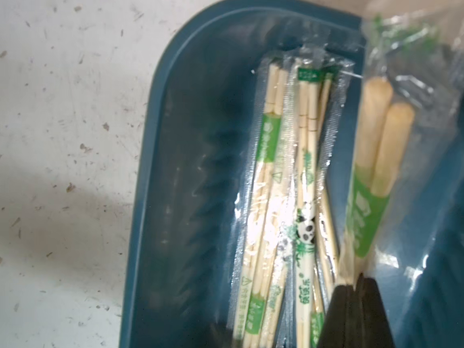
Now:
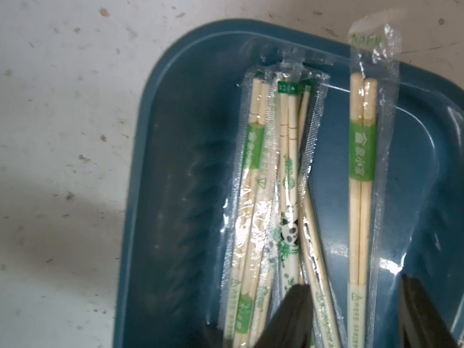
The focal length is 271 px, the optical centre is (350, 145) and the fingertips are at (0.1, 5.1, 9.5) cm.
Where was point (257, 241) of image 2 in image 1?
[270, 239]
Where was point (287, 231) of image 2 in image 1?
[303, 228]
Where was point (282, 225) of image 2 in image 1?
[298, 222]
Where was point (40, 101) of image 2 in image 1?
[38, 85]
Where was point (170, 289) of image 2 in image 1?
[178, 287]
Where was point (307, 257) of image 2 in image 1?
[323, 256]
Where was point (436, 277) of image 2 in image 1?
out of view
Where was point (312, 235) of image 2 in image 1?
[328, 233]
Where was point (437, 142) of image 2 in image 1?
out of view
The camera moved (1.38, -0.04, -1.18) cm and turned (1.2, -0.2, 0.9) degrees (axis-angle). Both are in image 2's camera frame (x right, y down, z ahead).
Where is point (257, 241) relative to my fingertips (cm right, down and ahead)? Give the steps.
In image 1: (270, 239)
Lens distortion: small
Without the rotation = (270, 239) rotated by (-1.2, 0.2, -0.9) degrees = (272, 247)
Disparity in x = 272 - 257 = 15 px
Pixels from centre = 272 - 350 = -78 px
Depth = (focal length * move right - pixels from centre * move ahead) / disparity = (271 * 1.38 - (-78) * (-1.18)) / 15 = (373.98 - 92.04) / 15 = 281.94 / 15 = 18.8 cm
Right of the camera ~ -6.5 cm
Down from the camera ~ 6.2 cm
From the fingertips = (right, down, depth) - fingertips = (-6.5, 6.2, 18.8) - (0.1, 5.1, 9.5) = (-6.6, 1.1, 9.3) cm
Between the fingers? no
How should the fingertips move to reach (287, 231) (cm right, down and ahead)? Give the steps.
In image 1: (303, 228)
Lens distortion: small
Without the rotation = (303, 228) rotated by (-1.2, 0.2, -0.9) degrees = (305, 235)
Disparity in x = 305 - 287 = 18 px
Pixels from centre = 305 - 350 = -45 px
Depth = (focal length * move right - pixels from centre * move ahead) / disparity = (271 * 1.38 - (-45) * (-1.18)) / 18 = (373.98 - 53.1) / 18 = 320.88 / 18 = 17.8 cm
Right of the camera ~ -4.2 cm
Down from the camera ~ 5.2 cm
From the fingertips = (right, down, depth) - fingertips = (-4.2, 5.2, 17.8) - (0.1, 5.1, 9.5) = (-4.3, 0.1, 8.3) cm
Between the fingers? no
